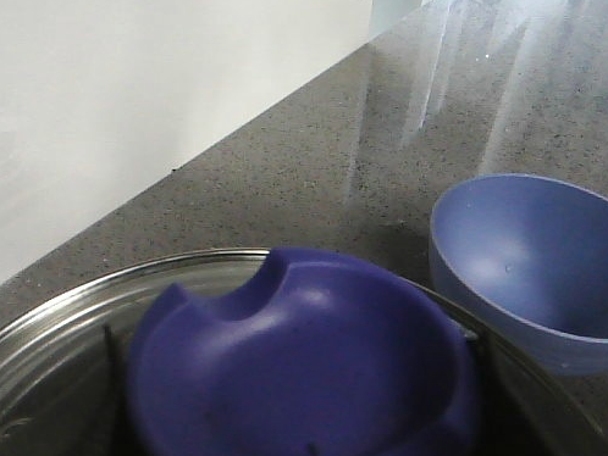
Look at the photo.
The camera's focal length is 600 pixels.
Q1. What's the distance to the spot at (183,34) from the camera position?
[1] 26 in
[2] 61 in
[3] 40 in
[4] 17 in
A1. 4

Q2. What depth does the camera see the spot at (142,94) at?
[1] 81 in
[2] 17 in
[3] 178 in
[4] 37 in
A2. 2

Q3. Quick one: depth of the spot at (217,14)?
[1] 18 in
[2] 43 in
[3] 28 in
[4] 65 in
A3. 1

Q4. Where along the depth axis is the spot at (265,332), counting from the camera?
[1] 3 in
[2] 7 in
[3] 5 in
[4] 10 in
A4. 3

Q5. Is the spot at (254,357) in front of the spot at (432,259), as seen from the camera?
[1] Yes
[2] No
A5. 1

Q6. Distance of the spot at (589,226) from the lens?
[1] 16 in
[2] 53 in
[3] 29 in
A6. 1

